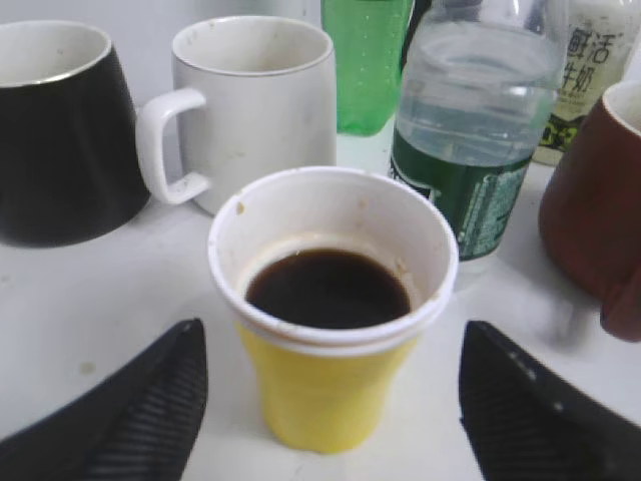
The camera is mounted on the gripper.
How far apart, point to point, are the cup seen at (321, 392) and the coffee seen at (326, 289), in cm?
3.4 cm
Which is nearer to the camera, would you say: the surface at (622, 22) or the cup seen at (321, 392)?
The cup seen at (321, 392)
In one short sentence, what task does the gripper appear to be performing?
The gripper appears to be positioned to grasp the cup between its fingers.
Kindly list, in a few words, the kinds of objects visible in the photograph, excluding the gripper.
Cups, mugs and bottles.
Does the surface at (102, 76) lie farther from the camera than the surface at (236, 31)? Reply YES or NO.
NO
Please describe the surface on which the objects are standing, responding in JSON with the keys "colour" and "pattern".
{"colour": "white", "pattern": "plain"}
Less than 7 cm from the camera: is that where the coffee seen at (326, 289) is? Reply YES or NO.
NO
